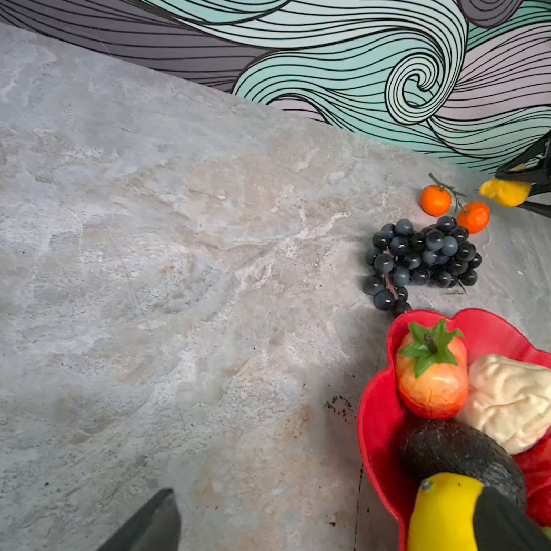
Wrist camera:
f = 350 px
Operator: The dark avocado lands on which side, right or left, if the image is flipped top-to-bottom?
[A] left [B] right
Robot: [B] right
Operator: Turning the picture 90 degrees clockwise into portrait, which half would hold the dark avocado, the bottom or top?
[A] top [B] bottom
Robot: [B] bottom
